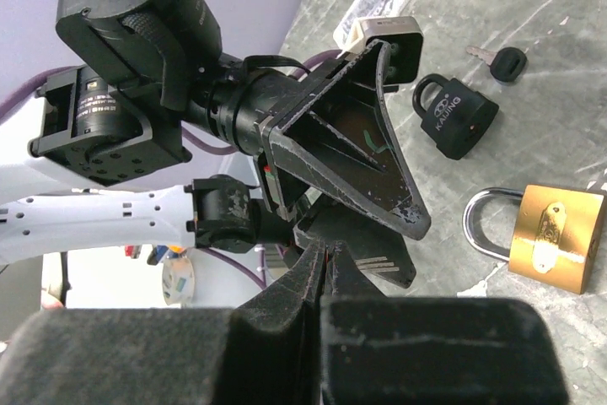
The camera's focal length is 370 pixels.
- If you push the black padlock at (459, 116) toward the centre of the photo, on which side of it are you, right or left?
= right
- If the camera were level and pointing due north, would the black padlock at (459, 116) be toward the east or west?
= east
